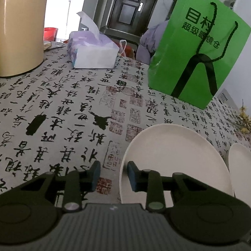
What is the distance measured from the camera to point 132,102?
0.918ft

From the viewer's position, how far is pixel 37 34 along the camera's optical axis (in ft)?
0.713

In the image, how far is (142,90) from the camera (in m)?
0.322

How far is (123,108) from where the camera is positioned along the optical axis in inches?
10.17

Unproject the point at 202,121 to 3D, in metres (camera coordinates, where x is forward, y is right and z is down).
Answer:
(0.326, 0.195, -0.010)

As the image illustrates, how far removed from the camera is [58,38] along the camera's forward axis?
215.5 centimetres

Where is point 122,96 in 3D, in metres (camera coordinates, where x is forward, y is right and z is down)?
(0.282, -0.006, -0.057)

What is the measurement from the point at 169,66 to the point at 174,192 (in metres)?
0.285

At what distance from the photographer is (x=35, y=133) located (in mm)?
172

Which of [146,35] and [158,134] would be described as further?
[146,35]

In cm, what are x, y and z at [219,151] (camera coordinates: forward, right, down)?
(27.5, 21.5, 5.7)

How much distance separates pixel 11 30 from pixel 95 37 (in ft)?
0.634

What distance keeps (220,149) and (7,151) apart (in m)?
0.404

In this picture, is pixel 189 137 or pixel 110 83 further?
pixel 110 83

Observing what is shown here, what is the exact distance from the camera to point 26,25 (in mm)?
178

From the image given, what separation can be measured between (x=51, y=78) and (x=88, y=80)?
79mm

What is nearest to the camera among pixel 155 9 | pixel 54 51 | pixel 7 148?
pixel 7 148

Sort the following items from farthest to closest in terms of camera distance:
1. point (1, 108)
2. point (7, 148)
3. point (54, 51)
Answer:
point (54, 51) > point (1, 108) > point (7, 148)

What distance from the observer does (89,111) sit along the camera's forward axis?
23.1 centimetres

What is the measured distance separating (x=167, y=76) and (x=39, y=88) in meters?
0.275

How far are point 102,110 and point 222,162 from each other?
22.9 cm

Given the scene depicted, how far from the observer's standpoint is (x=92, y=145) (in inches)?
7.55

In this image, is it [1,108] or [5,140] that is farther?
[1,108]
